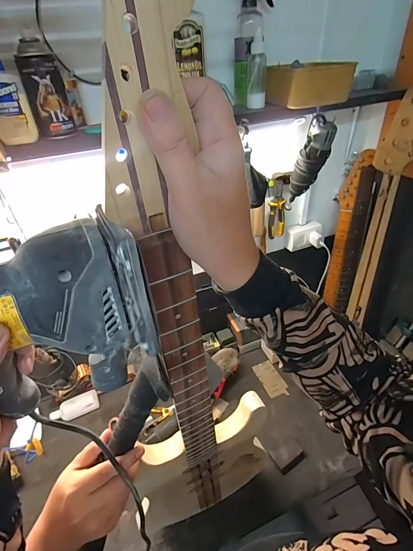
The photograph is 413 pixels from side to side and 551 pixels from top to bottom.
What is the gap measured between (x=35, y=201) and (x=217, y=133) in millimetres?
371

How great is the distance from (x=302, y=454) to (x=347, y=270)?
615 millimetres

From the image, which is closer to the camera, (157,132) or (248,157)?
(157,132)

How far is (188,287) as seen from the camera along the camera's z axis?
0.909ft

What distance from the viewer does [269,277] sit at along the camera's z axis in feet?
0.873

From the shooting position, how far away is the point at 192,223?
0.700 ft

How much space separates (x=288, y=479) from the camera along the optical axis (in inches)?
30.01

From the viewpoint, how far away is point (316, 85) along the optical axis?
600mm

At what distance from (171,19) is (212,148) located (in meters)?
0.076

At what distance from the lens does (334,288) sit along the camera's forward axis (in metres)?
1.090

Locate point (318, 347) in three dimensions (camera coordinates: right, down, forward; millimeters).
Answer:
(114, 74, 296)

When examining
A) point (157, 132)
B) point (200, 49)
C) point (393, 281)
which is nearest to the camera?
point (157, 132)

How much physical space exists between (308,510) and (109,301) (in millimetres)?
1230

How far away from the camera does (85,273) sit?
0.671ft

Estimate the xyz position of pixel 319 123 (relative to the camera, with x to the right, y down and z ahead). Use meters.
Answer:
(0.252, -0.338, 0.649)

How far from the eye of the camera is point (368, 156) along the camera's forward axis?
0.917 meters

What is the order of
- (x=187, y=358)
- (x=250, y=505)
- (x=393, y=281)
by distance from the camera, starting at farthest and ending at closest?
1. (x=393, y=281)
2. (x=250, y=505)
3. (x=187, y=358)

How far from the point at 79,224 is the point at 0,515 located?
247mm

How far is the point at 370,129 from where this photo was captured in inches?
35.53

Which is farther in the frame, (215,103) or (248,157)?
(248,157)

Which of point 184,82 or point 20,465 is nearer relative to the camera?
point 184,82

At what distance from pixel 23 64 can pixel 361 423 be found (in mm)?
702

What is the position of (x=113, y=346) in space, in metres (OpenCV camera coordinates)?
(-0.076, 0.058, 0.238)
